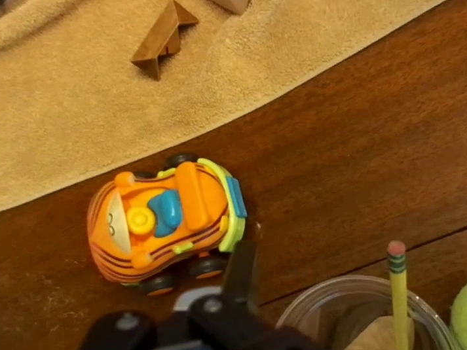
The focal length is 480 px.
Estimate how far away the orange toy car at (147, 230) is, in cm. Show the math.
Real size ≈ 11.4 cm
Opposite edges: (90, 249), (242, 200)
Size in the image = √((242 − 90)² + (249 − 200)²) = 160 px
Depth = focal length × real size / size in the image = 480 × 11.4 / 160 = 34.2 cm
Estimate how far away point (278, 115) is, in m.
0.387
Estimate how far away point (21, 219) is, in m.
0.439
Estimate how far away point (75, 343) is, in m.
0.400
